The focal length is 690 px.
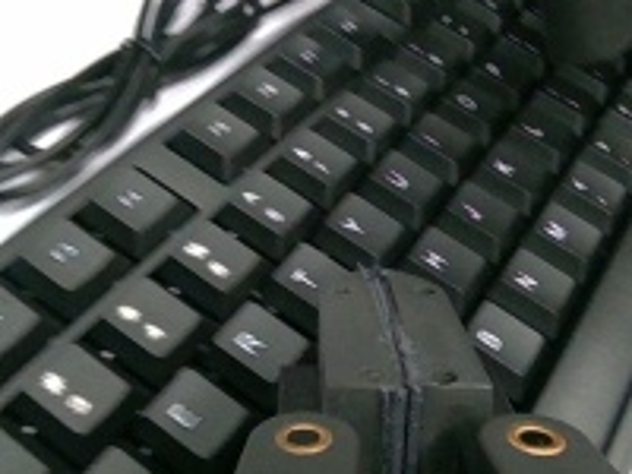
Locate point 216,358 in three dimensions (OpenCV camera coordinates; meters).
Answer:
(-0.019, 0.023, 0.129)

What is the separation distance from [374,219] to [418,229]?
1.2 cm

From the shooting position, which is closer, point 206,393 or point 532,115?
point 206,393

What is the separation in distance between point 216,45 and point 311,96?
48mm

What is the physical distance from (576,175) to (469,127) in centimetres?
3.0

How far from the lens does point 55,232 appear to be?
0.138m

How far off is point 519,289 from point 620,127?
72 millimetres

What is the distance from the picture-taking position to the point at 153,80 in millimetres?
191

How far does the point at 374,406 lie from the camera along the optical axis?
3.04 inches

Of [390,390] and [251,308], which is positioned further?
[251,308]

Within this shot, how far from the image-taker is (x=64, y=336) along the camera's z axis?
128 mm

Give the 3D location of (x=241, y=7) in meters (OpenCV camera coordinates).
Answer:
(-0.023, -0.070, 0.216)

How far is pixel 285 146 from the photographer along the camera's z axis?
6.59 inches

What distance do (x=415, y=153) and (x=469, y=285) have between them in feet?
0.130

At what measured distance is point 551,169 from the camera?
7.09 inches

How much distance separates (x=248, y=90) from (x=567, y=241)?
0.282 ft

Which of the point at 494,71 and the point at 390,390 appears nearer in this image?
the point at 390,390

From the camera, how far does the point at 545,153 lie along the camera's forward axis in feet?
0.593

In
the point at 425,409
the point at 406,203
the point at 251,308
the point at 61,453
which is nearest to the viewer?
the point at 425,409

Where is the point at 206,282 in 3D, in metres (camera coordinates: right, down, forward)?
(-0.022, 0.009, 0.137)

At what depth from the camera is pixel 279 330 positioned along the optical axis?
134 millimetres

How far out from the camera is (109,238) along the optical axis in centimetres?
14.4

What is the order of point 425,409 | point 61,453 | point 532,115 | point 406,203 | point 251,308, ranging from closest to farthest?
1. point 425,409
2. point 61,453
3. point 251,308
4. point 406,203
5. point 532,115
